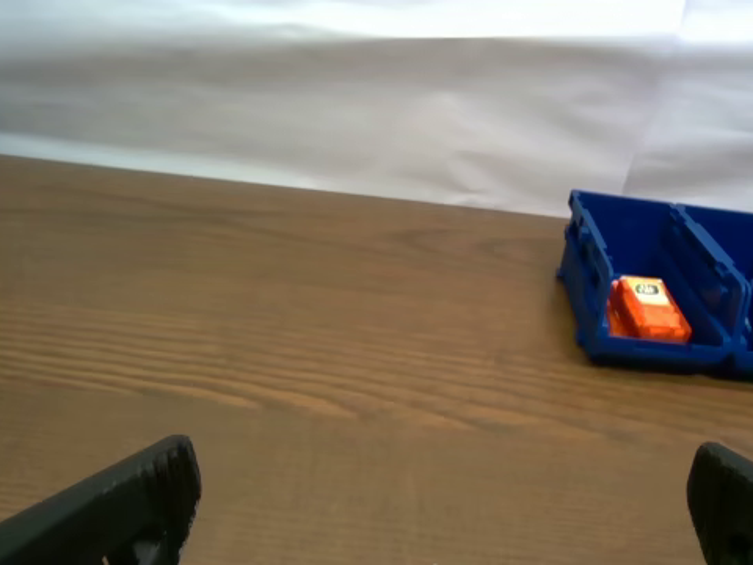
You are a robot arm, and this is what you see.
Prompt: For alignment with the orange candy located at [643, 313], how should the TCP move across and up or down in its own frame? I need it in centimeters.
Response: Right: 13.8 cm; down: 11.2 cm

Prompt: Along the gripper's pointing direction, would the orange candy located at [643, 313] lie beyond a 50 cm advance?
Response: No

